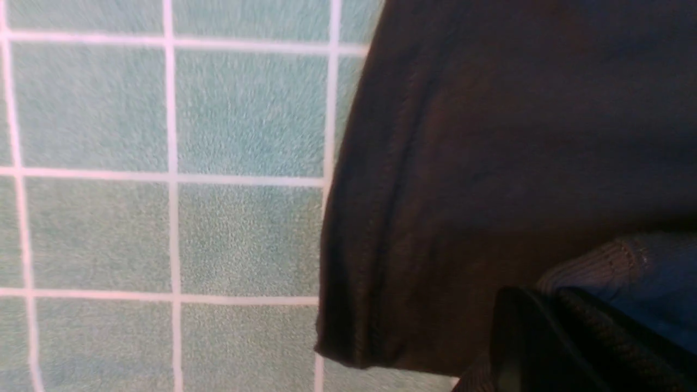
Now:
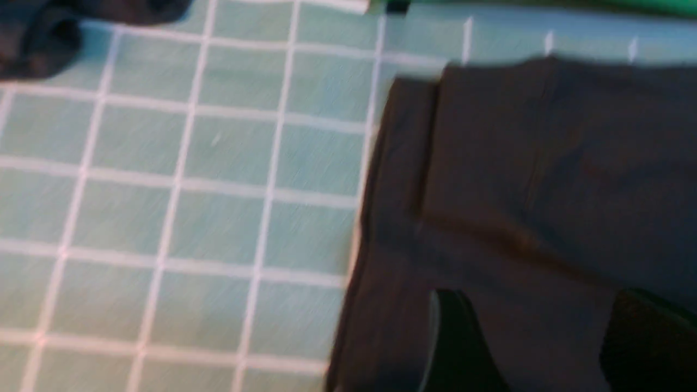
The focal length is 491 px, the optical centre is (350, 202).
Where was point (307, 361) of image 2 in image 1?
out of view
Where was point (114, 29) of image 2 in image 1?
out of view
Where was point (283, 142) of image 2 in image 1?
out of view
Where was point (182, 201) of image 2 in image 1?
out of view
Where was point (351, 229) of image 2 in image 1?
out of view
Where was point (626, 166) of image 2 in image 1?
out of view
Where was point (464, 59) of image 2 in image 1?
out of view
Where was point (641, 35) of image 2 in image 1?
out of view
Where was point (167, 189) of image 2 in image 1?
out of view
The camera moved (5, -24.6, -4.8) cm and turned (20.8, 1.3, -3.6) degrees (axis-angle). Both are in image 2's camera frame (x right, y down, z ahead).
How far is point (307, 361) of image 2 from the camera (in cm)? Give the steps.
Same point in image 1: out of view, so can't triangulate
Estimated depth ~ 23.7 cm
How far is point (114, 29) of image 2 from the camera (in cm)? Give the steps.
Same point in image 1: out of view, so can't triangulate
Estimated depth ~ 27.0 cm
